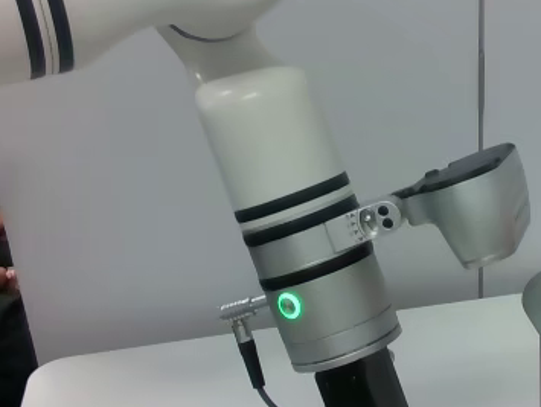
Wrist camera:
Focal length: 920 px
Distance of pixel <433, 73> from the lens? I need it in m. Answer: 0.751m from the camera.
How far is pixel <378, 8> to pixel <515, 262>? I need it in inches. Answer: 10.5in
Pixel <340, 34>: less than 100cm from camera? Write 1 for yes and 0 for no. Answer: 1
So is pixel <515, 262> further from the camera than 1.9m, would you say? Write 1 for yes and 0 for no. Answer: 0
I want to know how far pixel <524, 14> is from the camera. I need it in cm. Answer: Looks like 73.7cm.
